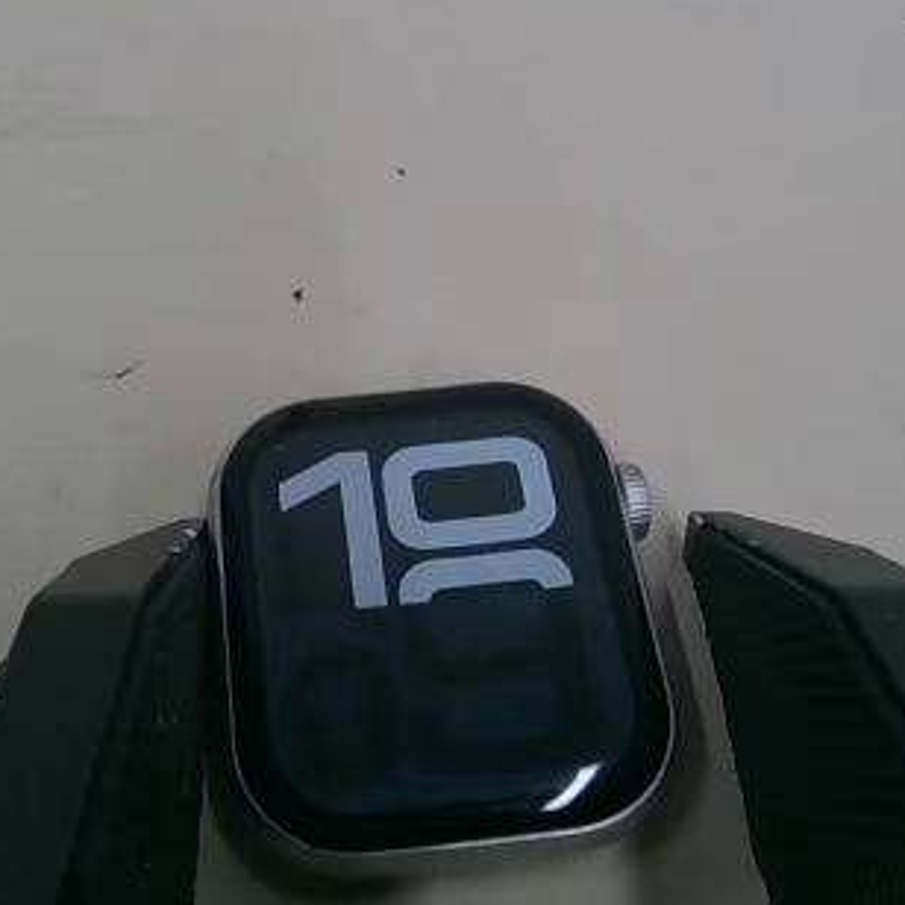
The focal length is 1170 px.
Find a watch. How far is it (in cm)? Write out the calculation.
Position in the image: (445, 674)
Opposite edges: (413, 391), (460, 856)
Apparent size = √((460 − 413)² + (856 − 391)²) = 467 px
True size ≈ 3.8 cm
Depth = focal length × true size / apparent size = 1170 × 3.8 / 467 = 9.5 cm
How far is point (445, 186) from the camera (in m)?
0.126
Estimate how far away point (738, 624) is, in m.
0.086
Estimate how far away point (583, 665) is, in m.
0.093
